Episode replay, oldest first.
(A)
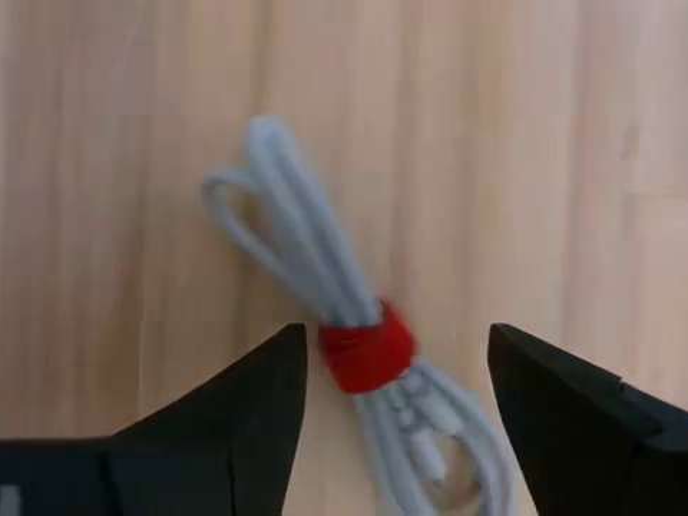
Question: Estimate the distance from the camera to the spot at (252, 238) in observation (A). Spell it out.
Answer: Eleven centimetres

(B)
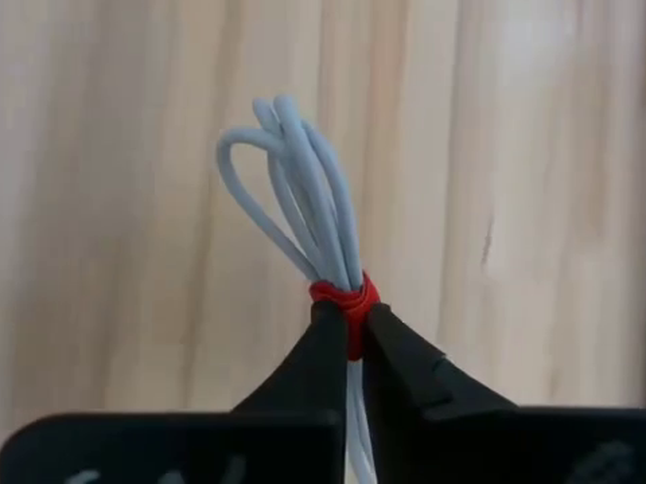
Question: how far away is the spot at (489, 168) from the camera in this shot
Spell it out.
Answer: Twenty centimetres

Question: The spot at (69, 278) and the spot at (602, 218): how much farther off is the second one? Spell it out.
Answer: Nine centimetres

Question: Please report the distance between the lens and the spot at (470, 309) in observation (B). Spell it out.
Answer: Twenty centimetres

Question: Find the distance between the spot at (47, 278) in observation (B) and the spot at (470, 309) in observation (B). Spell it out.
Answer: Sixteen centimetres

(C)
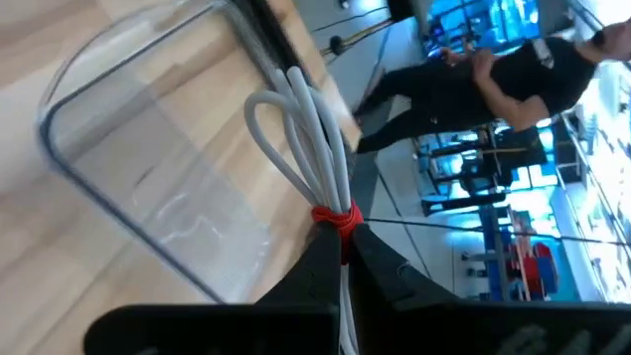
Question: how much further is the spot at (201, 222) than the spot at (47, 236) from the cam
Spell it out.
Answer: Ten centimetres

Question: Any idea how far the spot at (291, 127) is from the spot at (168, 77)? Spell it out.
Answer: Twenty-three centimetres

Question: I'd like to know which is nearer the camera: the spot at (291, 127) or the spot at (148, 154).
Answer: The spot at (291, 127)

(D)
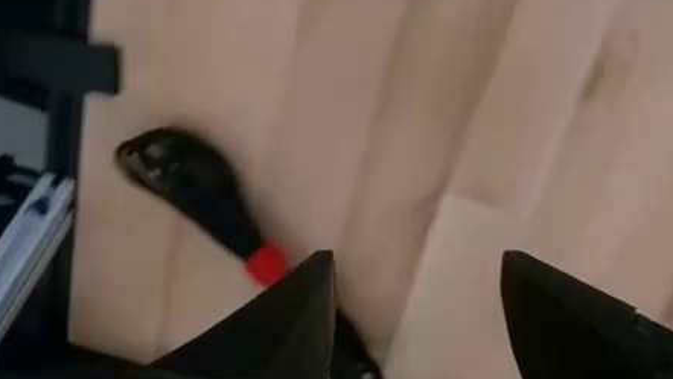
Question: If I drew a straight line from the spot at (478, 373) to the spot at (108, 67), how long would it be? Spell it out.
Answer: Twenty-six centimetres

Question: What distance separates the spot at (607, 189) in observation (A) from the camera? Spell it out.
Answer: Fifteen centimetres

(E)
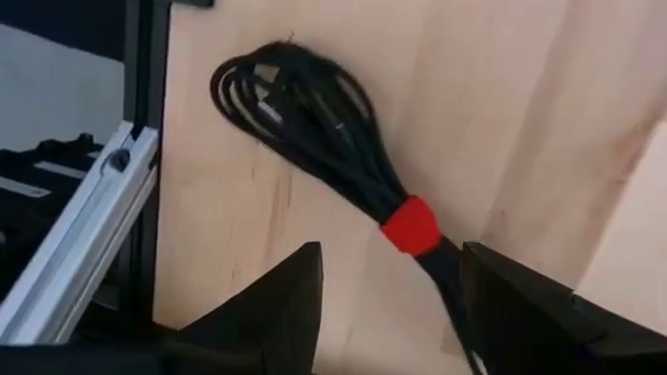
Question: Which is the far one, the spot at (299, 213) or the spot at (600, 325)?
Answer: The spot at (299, 213)

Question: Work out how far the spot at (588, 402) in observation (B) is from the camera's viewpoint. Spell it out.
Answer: Twenty-two centimetres

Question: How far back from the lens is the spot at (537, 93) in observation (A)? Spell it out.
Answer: Fourteen centimetres

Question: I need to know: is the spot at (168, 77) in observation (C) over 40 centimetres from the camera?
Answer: No

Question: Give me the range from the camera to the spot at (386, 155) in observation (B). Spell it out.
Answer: Eighteen centimetres

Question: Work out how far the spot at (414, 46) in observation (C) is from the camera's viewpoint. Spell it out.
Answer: Five hundred twenty-one centimetres

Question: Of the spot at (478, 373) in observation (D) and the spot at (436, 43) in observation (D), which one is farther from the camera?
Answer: The spot at (478, 373) in observation (D)

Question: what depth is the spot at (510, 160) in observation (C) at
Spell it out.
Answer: Three hundred ninety-two centimetres

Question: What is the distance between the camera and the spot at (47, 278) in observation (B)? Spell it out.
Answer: Thirteen centimetres

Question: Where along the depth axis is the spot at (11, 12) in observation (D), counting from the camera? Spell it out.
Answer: Twenty-seven centimetres

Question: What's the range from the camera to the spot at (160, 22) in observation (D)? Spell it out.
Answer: Twenty-five centimetres

